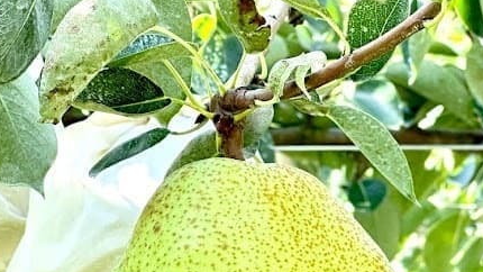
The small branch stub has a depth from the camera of 77 centimeters.
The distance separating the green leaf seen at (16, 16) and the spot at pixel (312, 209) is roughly 13 centimeters.
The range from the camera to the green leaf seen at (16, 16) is 68 centimeters.
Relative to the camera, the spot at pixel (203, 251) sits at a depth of 72 centimeters.
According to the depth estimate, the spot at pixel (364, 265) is 74 centimeters from the camera.
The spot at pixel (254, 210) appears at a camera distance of 73 centimeters.
